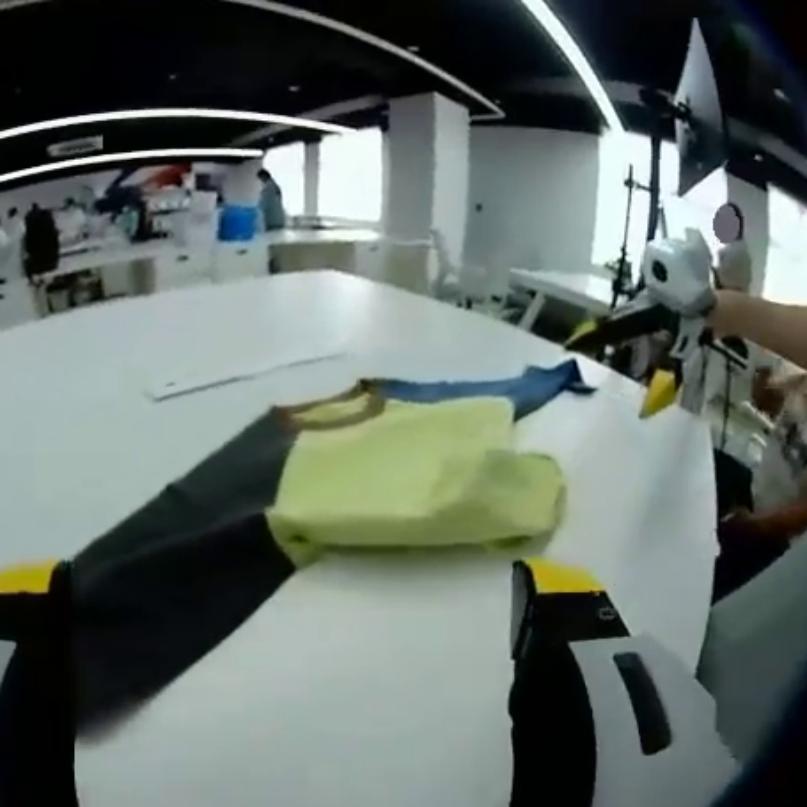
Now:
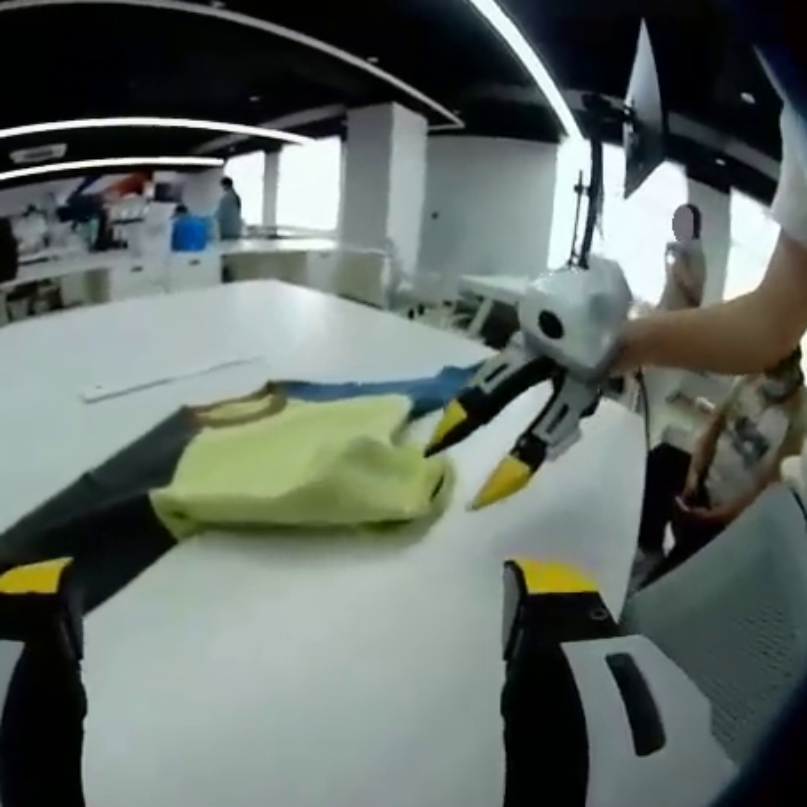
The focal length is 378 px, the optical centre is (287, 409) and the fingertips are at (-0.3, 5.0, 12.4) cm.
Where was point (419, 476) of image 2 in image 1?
[543, 487]
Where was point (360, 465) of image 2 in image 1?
[494, 478]
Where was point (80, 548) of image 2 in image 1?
[182, 577]
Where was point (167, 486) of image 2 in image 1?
[275, 504]
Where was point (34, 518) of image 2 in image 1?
[113, 542]
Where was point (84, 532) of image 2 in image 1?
[184, 559]
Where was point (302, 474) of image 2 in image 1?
[433, 489]
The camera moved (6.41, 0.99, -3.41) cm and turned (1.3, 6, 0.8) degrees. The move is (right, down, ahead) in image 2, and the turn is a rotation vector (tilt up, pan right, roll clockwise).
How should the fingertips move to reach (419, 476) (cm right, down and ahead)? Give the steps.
Match in image 1: (543, 487)
Lens distortion: too large to triangulate
Depth by eye ~ 29.3 cm
Right of the camera ~ 10.8 cm
Down from the camera ~ 5.5 cm
From the fingertips = (right, down, depth) - fingertips = (10.8, 5.5, 29.3) - (-0.3, 5.0, 12.4) = (11.1, 0.5, 16.9) cm
Is that point where the fingertips would close? no
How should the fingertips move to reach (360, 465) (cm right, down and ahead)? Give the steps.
Match in image 1: (494, 478)
Lens distortion: too large to triangulate
Depth by eye ~ 27.1 cm
Right of the camera = (x - centre x) * depth / focal length = (360 - 287) * 27.1 / 378 = 5.2 cm
Down from the camera = (y - centre y) * depth / focal length = (465 - 409) * 27.1 / 378 = 4.0 cm
From the fingertips = (right, down, depth) - fingertips = (5.2, 4.0, 27.1) - (-0.3, 5.0, 12.4) = (5.5, -1.0, 14.7) cm
Is that point where the fingertips would close? no
